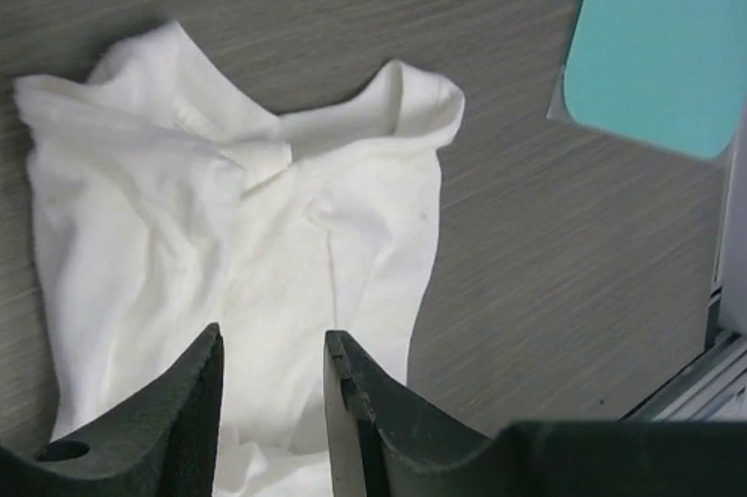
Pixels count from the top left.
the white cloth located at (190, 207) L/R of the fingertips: left
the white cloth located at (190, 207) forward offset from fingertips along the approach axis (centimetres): 8.0
